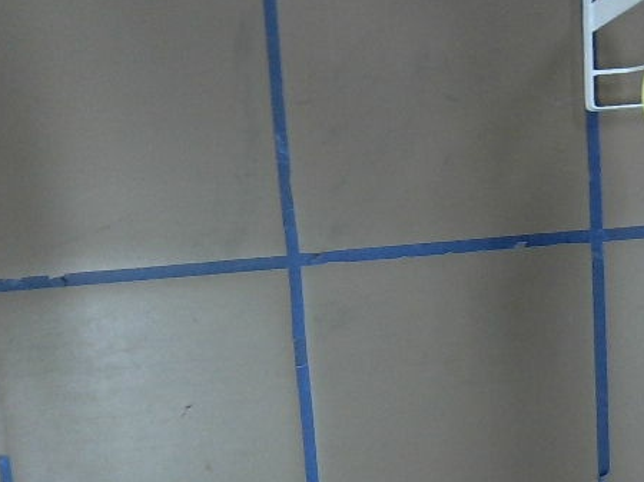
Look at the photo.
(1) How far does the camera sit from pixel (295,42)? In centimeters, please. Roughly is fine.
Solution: 51 cm.
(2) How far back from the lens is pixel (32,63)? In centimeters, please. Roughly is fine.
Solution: 52 cm.
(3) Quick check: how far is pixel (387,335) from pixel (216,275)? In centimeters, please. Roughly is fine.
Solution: 14 cm.
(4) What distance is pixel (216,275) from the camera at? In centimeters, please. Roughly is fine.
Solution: 53 cm.
